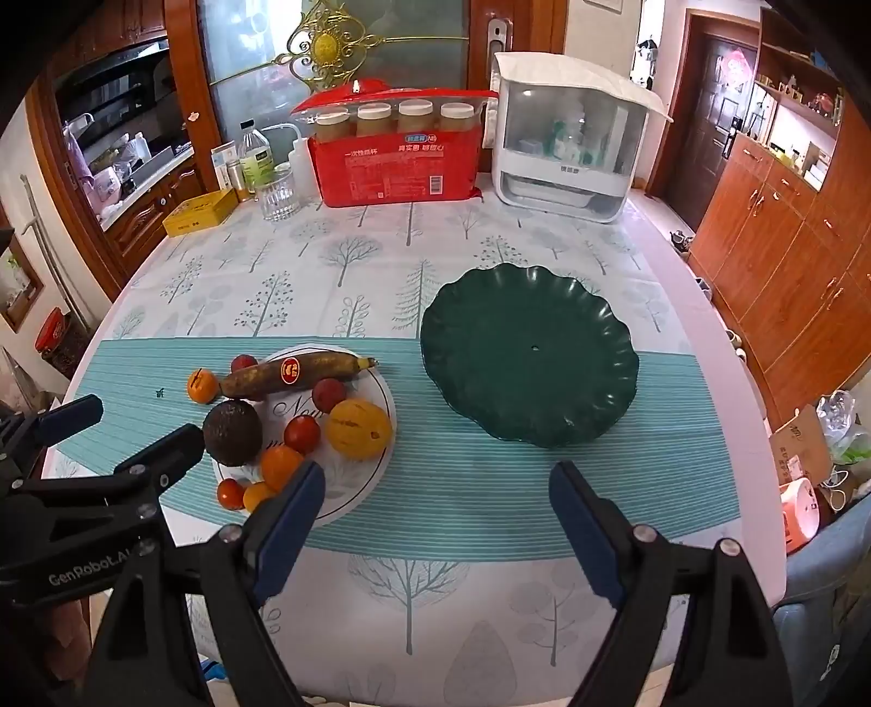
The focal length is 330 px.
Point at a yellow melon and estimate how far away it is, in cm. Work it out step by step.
Location: (358, 428)
Edges: (330, 412), (387, 447)
Span in the image = √((387 − 330)² + (447 − 412)²) = 67 px
Actual span ≈ 5.5 cm
Distance = focal length × actual span ÷ span in the image = 330 × 5.5 ÷ 67 = 27.1 cm
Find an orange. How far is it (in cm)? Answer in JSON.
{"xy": [203, 386], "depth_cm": 30.0}
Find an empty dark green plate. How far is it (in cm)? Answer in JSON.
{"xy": [528, 354], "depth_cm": 34.7}
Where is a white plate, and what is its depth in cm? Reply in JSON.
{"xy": [376, 463], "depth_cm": 28.9}
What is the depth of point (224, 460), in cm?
24.6
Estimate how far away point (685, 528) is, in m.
0.238
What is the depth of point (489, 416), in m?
0.294
